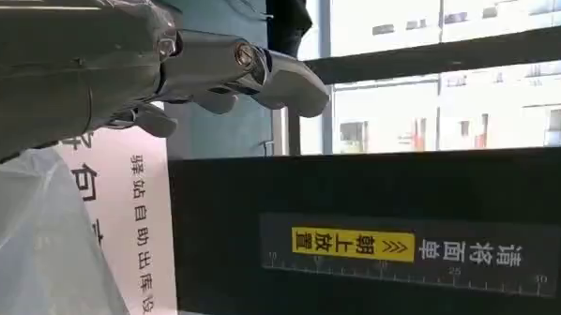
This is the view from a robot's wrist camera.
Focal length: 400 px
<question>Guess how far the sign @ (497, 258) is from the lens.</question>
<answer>approximately 26 cm</answer>
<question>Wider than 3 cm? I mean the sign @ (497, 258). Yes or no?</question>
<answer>yes</answer>
